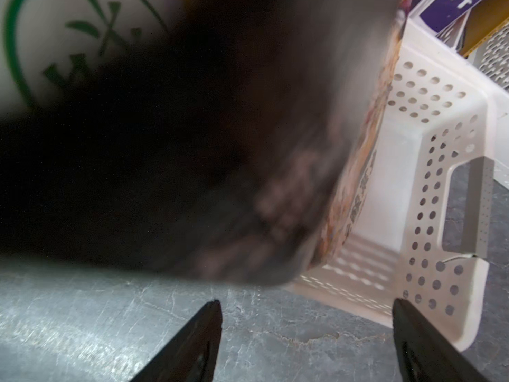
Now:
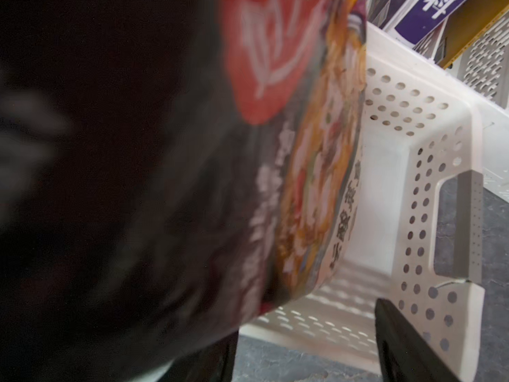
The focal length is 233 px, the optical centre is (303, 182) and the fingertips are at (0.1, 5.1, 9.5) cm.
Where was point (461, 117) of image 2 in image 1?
[477, 106]
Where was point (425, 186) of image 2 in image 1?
[437, 171]
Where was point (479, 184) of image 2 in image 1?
[490, 170]
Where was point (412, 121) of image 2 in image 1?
[429, 109]
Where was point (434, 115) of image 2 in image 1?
[451, 103]
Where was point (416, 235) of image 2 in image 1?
[426, 216]
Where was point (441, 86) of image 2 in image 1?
[460, 75]
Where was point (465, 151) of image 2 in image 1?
[479, 138]
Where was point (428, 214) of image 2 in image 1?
[439, 197]
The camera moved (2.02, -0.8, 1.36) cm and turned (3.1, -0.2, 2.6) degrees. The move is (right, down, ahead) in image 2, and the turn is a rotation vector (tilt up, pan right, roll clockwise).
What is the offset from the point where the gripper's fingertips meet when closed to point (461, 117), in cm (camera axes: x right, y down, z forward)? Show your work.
Match in image 1: (477, 106)
Lens distortion: small
Corrected for the turn = (477, 106) rotated by (-3.1, 0.2, -2.6) degrees = (472, 112)
Parallax in x = 472 − 461 = 11 px
Pixels from centre = 472 − 303 = 169 px
Depth = (focal length × move right − pixels from centre × move ahead) / parallax = (233 × 2.02 − 169 × 1.36) / 11 = (470.66 − 229.84) / 11 = 240.82 / 11 = 21.9 cm
Right of the camera ≈ 14.9 cm
Down from the camera ≈ -5.8 cm
From the fingertips = (right, down, depth) − fingertips = (14.9, -5.8, 21.9) − (0.1, 5.1, 9.5) = (14.8, -10.9, 12.4) cm
Between the fingers? no
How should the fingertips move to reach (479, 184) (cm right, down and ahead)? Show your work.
Match in image 1: (490, 170)
Lens distortion: small, but non-square pixels can throw off triangulation
Estimated depth ≈ 18.2 cm
Right of the camera = (x − centre x) × depth / focal length = (479 − 303) × 18.2 / 233 = 13.7 cm
Down from the camera = (y − centre y) × depth / focal length = (184 − 182) × 18.2 / 233 = 0.2 cm
From the fingertips = (right, down, depth) − fingertips = (13.7, 0.2, 18.2) − (0.1, 5.1, 9.5) = (13.6, -4.9, 8.7) cm
Between the fingers? no
